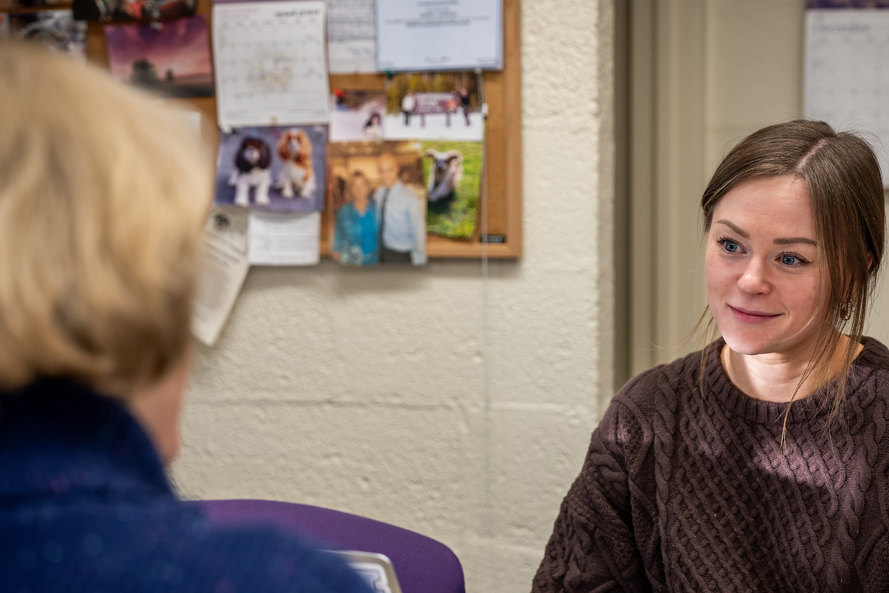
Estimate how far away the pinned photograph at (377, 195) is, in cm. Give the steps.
Endpoints: (376, 142), (376, 263)
Real span ~ 23.1 cm
Span in the image = 263 - 142 = 121 px
Focal length ~ 1120 px
Depth = focal length * real span / span in the image = 1120 * 23.1 / 121 = 213.8 cm
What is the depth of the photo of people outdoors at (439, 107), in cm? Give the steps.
Endpoints: (386, 106), (483, 106)
Real span ~ 17.9 cm
Span in the image = 483 - 386 = 97 px
Depth = focal length * real span / span in the image = 1120 * 17.9 / 97 = 206.7 cm
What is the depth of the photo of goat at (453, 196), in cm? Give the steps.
Endpoints: (453, 142), (451, 237)
Real span ~ 17.9 cm
Span in the image = sqrt((453 - 451)**2 + (237 - 142)**2) = 95 px
Depth = focal length * real span / span in the image = 1120 * 17.9 / 95 = 211.0 cm
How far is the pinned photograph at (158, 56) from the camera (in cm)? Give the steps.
Endpoints: (108, 57), (211, 58)
Real span ~ 20.3 cm
Span in the image = sqrt((211 - 108)**2 + (58 - 57)**2) = 103 px
Depth = focal length * real span / span in the image = 1120 * 20.3 / 103 = 220.7 cm
